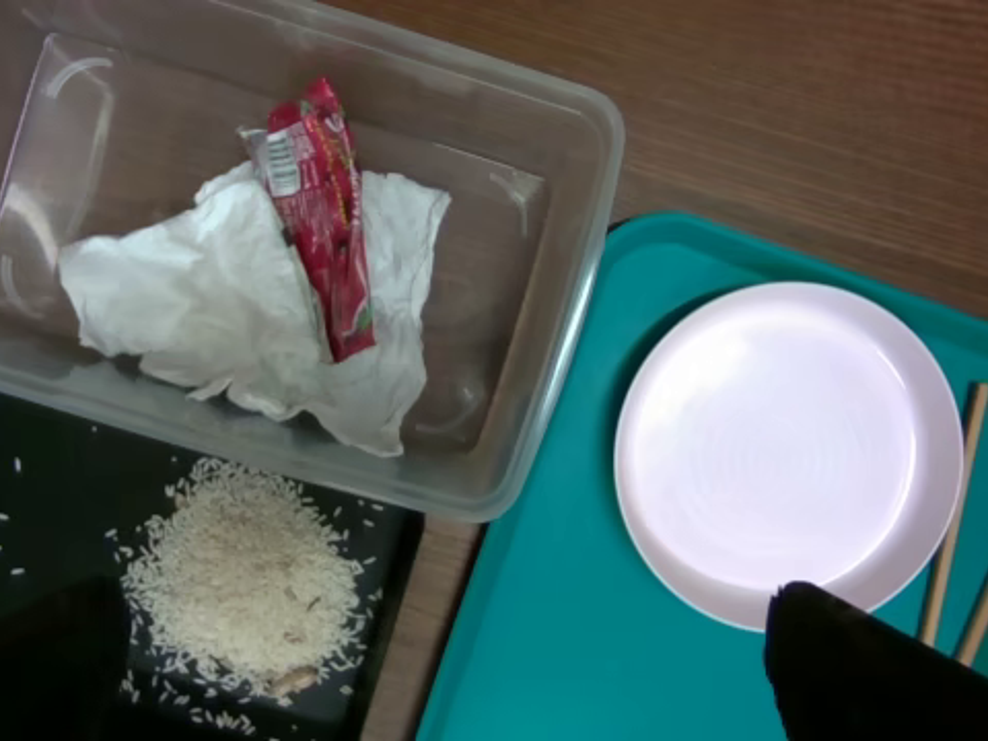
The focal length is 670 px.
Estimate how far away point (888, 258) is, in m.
0.374
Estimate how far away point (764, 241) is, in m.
0.361
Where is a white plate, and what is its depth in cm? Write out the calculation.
Position in the image: (789, 443)
Edges: (616, 484), (958, 420)
Span in pixels = √((958 - 616)² + (484 - 420)²) = 348 px
Real span ≈ 19.0 cm
Distance from the camera = focal length · real span / span in pixels = 670 · 19.0 / 348 = 36.6 cm
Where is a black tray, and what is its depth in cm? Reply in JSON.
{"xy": [85, 482], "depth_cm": 36.7}
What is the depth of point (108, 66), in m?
0.361
